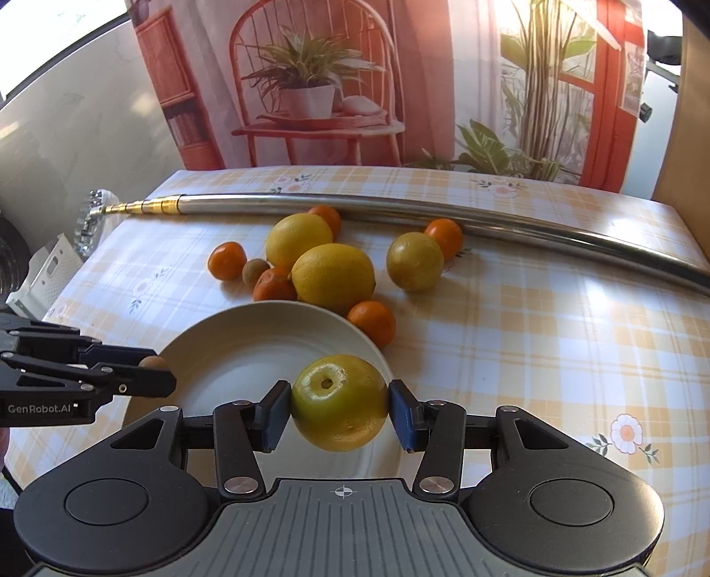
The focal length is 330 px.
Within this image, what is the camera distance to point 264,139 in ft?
2.573

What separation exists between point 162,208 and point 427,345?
1.389 feet

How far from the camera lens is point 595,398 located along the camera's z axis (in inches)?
7.00

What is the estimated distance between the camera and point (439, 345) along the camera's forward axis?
235 millimetres

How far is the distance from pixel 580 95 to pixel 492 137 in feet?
0.719

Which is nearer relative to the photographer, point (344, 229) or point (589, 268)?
point (589, 268)

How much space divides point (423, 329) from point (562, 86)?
565 millimetres

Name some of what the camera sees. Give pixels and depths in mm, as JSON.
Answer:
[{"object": "yellow-green round fruit", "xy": [339, 401], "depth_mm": 122}, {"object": "kiwi", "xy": [153, 362], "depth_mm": 193}]

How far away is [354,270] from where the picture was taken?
9.24 inches

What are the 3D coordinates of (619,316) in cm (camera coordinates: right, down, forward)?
(24.2, 0.5, 21.3)

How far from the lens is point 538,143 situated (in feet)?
1.685

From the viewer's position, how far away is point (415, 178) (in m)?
0.399

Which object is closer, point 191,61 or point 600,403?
point 600,403

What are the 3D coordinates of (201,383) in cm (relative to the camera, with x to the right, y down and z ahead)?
(-10.8, 5.7, 23.8)

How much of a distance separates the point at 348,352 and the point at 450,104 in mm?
589

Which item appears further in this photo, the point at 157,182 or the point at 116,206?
the point at 157,182

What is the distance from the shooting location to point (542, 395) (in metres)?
0.192

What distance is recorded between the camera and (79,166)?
914 millimetres
